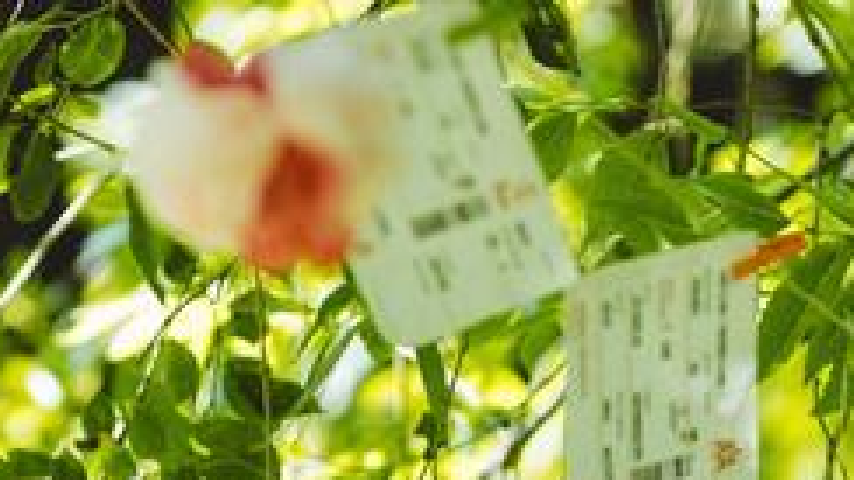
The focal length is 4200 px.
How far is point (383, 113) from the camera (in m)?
1.506
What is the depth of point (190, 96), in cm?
149.5
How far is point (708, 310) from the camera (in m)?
1.647
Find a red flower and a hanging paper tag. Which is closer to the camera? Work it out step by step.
Red flower: at (267, 148), depth ~ 149.8 cm
Hanging paper tag: at (663, 418), depth ~ 165.5 cm
Comparison: 149.8 < 165.5
Closer: red flower
